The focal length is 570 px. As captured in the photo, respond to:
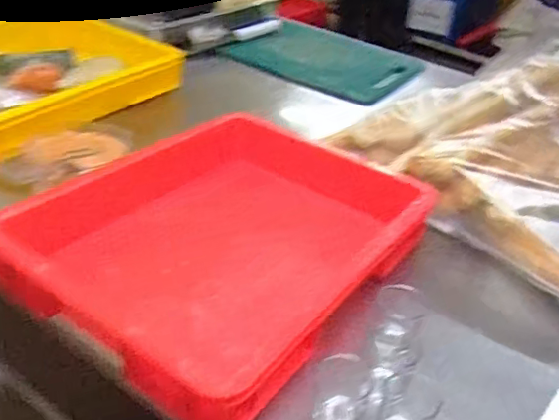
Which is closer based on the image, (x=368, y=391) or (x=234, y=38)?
(x=368, y=391)

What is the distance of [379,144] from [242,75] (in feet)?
1.788

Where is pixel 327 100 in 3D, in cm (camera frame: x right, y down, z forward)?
(10.6, -24.2, 125.8)

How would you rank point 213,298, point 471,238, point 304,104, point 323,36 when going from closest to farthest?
1. point 213,298
2. point 471,238
3. point 304,104
4. point 323,36

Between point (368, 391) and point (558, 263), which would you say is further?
point (558, 263)

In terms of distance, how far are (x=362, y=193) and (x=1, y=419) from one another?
0.949 meters

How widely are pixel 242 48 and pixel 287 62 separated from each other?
0.421 feet

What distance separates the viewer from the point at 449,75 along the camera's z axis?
1.280 m

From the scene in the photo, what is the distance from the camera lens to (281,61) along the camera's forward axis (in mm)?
1367

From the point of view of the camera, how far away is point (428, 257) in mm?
840

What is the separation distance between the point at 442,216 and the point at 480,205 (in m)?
0.063

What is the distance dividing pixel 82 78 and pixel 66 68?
1.68 inches

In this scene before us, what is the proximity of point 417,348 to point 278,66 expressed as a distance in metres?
0.925

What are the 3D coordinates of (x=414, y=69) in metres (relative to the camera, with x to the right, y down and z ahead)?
(0.314, -0.328, 1.331)

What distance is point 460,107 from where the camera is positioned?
924 millimetres

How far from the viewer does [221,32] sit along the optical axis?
1390 millimetres

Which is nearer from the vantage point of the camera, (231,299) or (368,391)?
(368,391)

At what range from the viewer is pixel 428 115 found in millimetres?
919

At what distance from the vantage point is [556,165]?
2.884ft

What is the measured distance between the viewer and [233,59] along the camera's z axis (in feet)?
4.500

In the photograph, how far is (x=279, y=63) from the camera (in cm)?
136.1

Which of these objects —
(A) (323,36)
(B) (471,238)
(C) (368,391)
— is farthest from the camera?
(A) (323,36)

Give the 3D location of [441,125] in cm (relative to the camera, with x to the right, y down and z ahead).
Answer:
(25.7, -13.4, 91.0)
